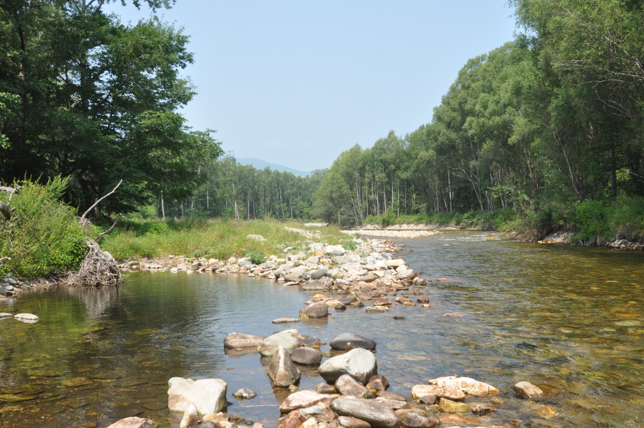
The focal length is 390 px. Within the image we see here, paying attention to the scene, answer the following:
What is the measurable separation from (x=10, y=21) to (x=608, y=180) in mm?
29410

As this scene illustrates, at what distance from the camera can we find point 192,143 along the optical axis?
72.6ft

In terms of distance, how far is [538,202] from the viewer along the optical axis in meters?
23.9

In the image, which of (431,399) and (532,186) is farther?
(532,186)

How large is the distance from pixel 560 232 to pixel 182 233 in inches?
785

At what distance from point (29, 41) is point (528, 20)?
969 inches

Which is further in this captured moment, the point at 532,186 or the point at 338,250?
the point at 532,186

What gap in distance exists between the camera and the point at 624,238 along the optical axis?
16.9 metres

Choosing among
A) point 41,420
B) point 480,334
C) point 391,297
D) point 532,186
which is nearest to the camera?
point 41,420

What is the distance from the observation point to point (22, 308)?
7.60 metres

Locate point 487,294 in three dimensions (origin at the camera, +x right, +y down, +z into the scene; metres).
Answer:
(3.62, 1.75, 8.51)

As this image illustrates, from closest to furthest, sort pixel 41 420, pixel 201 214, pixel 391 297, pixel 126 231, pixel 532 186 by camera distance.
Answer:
pixel 41 420 → pixel 391 297 → pixel 126 231 → pixel 532 186 → pixel 201 214

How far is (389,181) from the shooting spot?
2721 inches

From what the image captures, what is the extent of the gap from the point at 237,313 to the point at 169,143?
54.6 feet

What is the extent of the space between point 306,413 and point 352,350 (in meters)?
1.13

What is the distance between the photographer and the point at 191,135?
73.7 ft

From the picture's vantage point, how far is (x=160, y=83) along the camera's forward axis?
22109mm

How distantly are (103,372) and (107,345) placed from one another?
112 cm

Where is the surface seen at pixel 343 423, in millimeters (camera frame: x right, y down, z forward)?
(179, 1709, 3180)

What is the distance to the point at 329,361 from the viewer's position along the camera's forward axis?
4234mm

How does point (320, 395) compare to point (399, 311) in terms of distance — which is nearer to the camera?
point (320, 395)

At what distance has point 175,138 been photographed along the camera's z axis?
21406 millimetres

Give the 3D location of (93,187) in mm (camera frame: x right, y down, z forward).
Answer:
(-12237, -1444, 20906)
